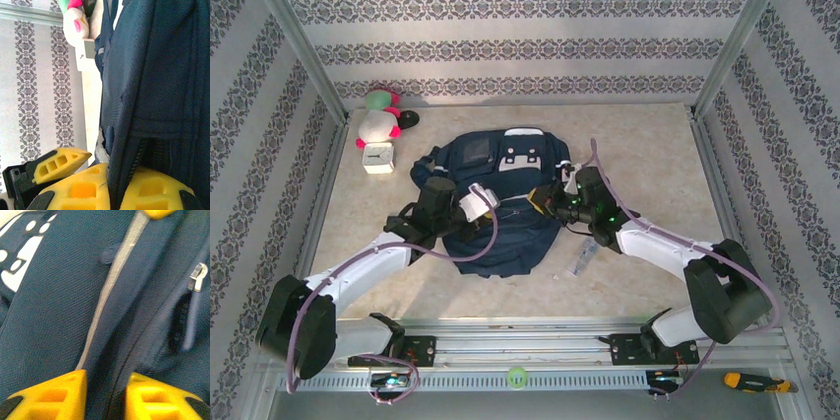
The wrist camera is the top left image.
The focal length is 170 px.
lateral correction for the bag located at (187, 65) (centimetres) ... right: 3.3
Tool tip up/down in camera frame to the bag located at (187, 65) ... up
